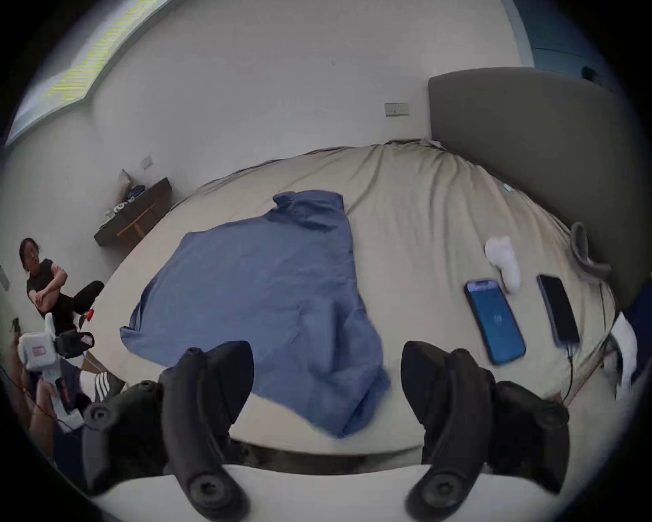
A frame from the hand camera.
(1) How much farther into the scene does the spot at [242, 240] lie than the spot at [309, 309]? [inches] Roughly is fine. Don't use digits.
Solution: Nine inches.
(2) The spot at [434, 400] or the spot at [303, 390]: which one is nearer the camera?
Solution: The spot at [434, 400].
(3) What's the z-distance of the spot at [425, 199] from the camera? [inches] Roughly is fine. Don't use digits.
Solution: Twenty inches.
(4) Between the spot at [216, 265] and the spot at [486, 324], which is further from where the shot was taken?
Solution: The spot at [216, 265].
(5) Kindly provide the distance between the spot at [486, 324] and the spot at [216, 265]. [inches] Roughly is fine. Don't use digits.
Solution: Twenty-three inches.
(6) Roughly how far is the spot at [242, 240] from the spot at [303, 390] in the actual scene? [inches] Roughly is fine. Don't use digits.
Solution: Seventeen inches.
(7) Measure how far the spot at [434, 400] and the spot at [425, 199] are from each other. [inches] Roughly is fine. Don't use digits.
Solution: Twenty-two inches.
